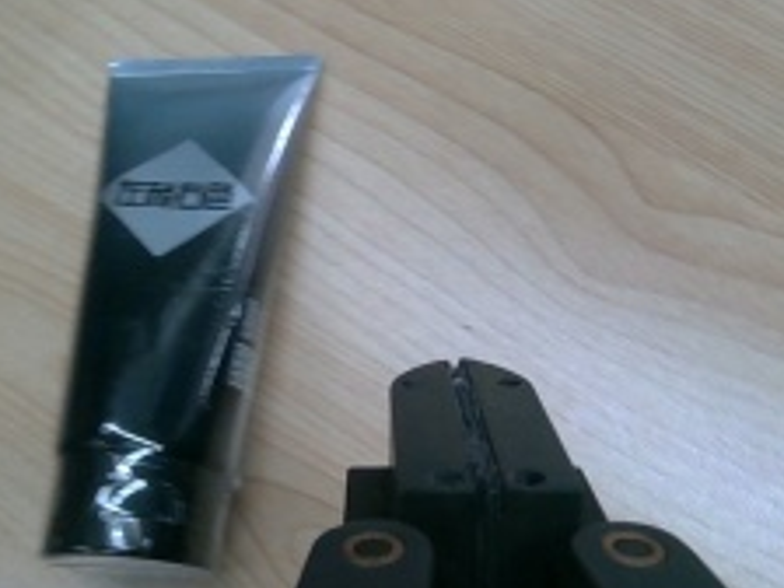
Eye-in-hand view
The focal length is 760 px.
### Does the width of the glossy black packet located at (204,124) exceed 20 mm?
Yes

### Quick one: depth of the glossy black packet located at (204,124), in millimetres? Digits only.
203

